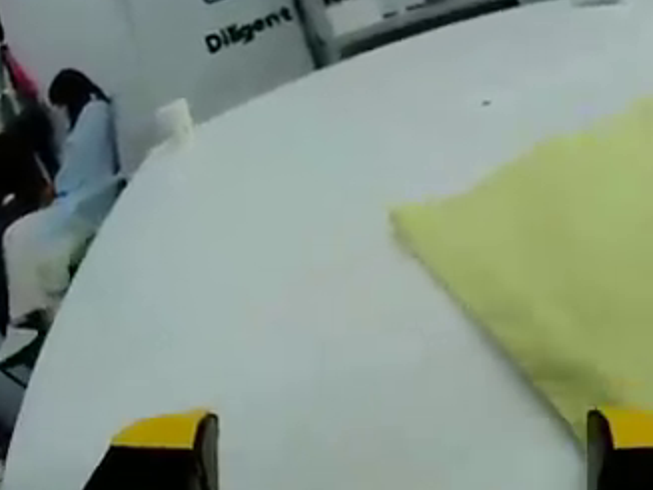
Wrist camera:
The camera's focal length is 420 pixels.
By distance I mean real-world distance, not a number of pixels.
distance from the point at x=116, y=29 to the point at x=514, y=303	244.6 cm
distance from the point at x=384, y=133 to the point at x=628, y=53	32.4 cm
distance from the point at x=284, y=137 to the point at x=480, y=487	47.1 cm
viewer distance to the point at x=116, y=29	190.2 cm
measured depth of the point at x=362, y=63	79.6 cm
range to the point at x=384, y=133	40.4 cm
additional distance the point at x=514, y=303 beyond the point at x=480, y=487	5.0 cm
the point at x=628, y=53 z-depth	37.7 cm
